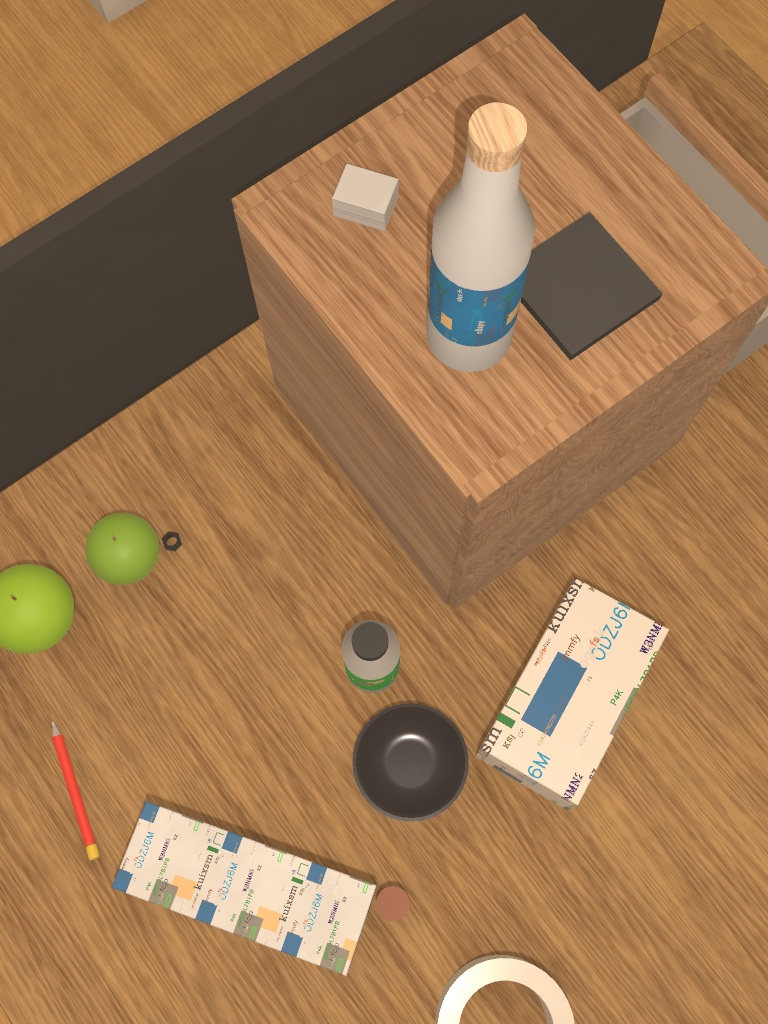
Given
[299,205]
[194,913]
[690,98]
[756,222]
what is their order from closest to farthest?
1. [299,205]
2. [194,913]
3. [756,222]
4. [690,98]

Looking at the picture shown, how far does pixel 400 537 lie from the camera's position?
1.062 meters

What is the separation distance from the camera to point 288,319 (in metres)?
0.907

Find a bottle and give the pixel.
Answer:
(371, 656)

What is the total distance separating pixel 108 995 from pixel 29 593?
0.345 meters

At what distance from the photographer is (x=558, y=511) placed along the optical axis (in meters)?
0.998

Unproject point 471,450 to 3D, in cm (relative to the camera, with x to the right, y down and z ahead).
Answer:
(5.9, -4.2, 78.3)

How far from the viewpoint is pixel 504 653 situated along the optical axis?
1.058m

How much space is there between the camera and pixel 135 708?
104.5 centimetres

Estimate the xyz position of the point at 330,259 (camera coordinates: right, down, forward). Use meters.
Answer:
(-0.038, -0.181, 0.828)

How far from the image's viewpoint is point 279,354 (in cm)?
102.5

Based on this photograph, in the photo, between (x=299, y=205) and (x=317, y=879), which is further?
(x=317, y=879)

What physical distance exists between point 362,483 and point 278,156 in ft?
1.031

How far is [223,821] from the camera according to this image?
3.328ft

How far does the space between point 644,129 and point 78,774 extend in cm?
80.1

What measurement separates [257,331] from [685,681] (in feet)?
1.748

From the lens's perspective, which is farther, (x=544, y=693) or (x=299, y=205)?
(x=544, y=693)

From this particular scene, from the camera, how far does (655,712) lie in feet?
3.413

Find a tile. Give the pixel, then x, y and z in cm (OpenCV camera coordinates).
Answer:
(584, 286), at (14.0, -15.8, 81.0)
